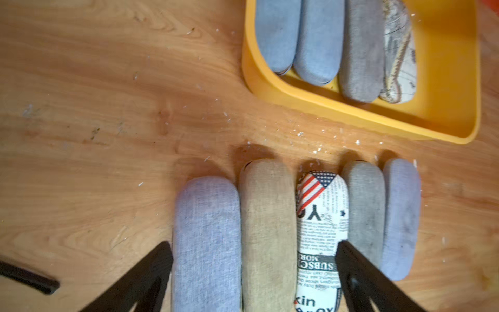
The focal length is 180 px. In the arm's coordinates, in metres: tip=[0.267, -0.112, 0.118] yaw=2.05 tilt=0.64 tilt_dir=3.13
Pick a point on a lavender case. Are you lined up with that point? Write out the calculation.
Lavender case: pixel (208, 243)
Where the gripper would land, going straight down: (225, 215)
Offset right in the picture ≈ -0.016 m
Offset up in the picture ≈ -0.022 m
Picture right, in the arm's axes = (cos(yaw), sin(yaw)) = (cos(2.05), sin(2.05)) = (-0.461, 0.887)
Picture up, in the arm's axes = (-sin(yaw), cos(yaw)) = (-0.887, -0.461)
Move = offset right · picture right + offset up · picture up = -0.016 · (-0.461, 0.887) + (-0.022) · (-0.887, -0.461) = (0.027, -0.004) m
Target = tip + move = (0.267, -0.112) + (0.027, -0.004) = (0.294, -0.116) m
Distance to move = √(0.027² + (-0.004)²) = 0.027 m
Lined up (within 0.02 m)? 0.027 ≥ 0.02, so no
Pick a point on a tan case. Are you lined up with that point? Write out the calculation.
Tan case: pixel (267, 229)
Where the gripper would land, going straight down: (225, 215)
Offset right in the picture ≈ 0.040 m
Offset up in the picture ≈ -0.015 m
Picture right, in the arm's axes = (cos(yaw), sin(yaw)) = (cos(2.05), sin(2.05)) = (-0.461, 0.887)
Picture up, in the arm's axes = (-sin(yaw), cos(yaw)) = (-0.887, -0.461)
Move = offset right · picture right + offset up · picture up = 0.040 · (-0.461, 0.887) + (-0.015) · (-0.887, -0.461) = (-0.005, 0.042) m
Target = tip + move = (0.267, -0.112) + (-0.005, 0.042) = (0.262, -0.070) m
Distance to move = √((-0.005)² + 0.042²) = 0.042 m
Lined up (within 0.02 m)? 0.042 ≥ 0.02, so no
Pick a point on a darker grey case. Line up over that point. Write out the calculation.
Darker grey case: pixel (365, 210)
Where the gripper would land, going straight down: (225, 215)
Offset right in the picture ≈ 0.173 m
Offset up in the picture ≈ -0.009 m (measured in the arm's xy plane; from this camera angle, the point appears above the landing spot)
Picture right, in the arm's axes = (cos(yaw), sin(yaw)) = (cos(2.05), sin(2.05)) = (-0.461, 0.887)
Picture up, in the arm's axes = (-sin(yaw), cos(yaw)) = (-0.887, -0.461)
Move = offset right · picture right + offset up · picture up = 0.173 · (-0.461, 0.887) + (-0.009) · (-0.887, -0.461) = (-0.072, 0.158) m
Target = tip + move = (0.267, -0.112) + (-0.072, 0.158) = (0.195, 0.046) m
Distance to move = √((-0.072)² + 0.158²) = 0.174 m
Lined up to begin with (within 0.02 m)? 0.174 ≥ 0.02, so no
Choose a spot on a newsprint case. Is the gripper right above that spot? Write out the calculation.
Newsprint case: pixel (321, 224)
Where the gripper would land, going straight down: (225, 215)
Offset right in the picture ≈ 0.109 m
Offset up in the picture ≈ -0.018 m
Picture right, in the arm's axes = (cos(yaw), sin(yaw)) = (cos(2.05), sin(2.05)) = (-0.461, 0.887)
Picture up, in the arm's axes = (-sin(yaw), cos(yaw)) = (-0.887, -0.461)
Move = offset right · picture right + offset up · picture up = 0.109 · (-0.461, 0.887) + (-0.018) · (-0.887, -0.461) = (-0.034, 0.105) m
Target = tip + move = (0.267, -0.112) + (-0.034, 0.105) = (0.233, -0.007) m
Distance to move = √((-0.034)² + 0.105²) = 0.110 m
Lined up (within 0.02 m)? 0.110 ≥ 0.02, so no
